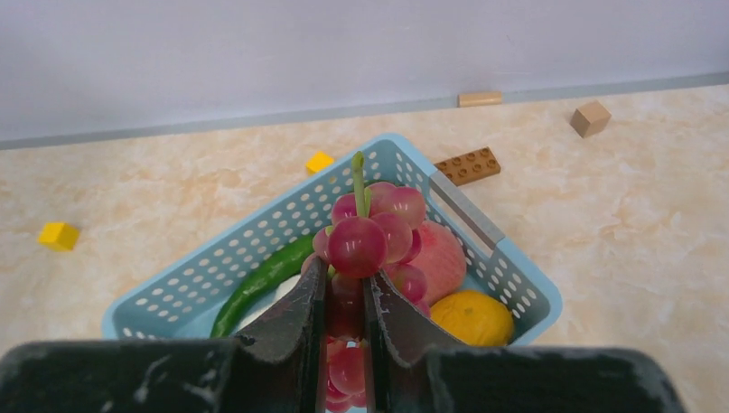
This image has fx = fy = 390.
Query: Check whether the distance from the camera to the spot at pixel [139, 26] exceeds 0.6 m.
Result: no
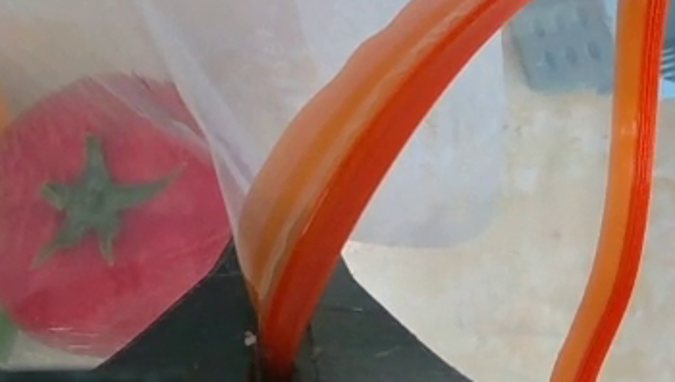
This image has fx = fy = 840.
Query: Check whether the distance from the camera to the spot at pixel [319, 344] exceeds 0.05 m.
Result: yes
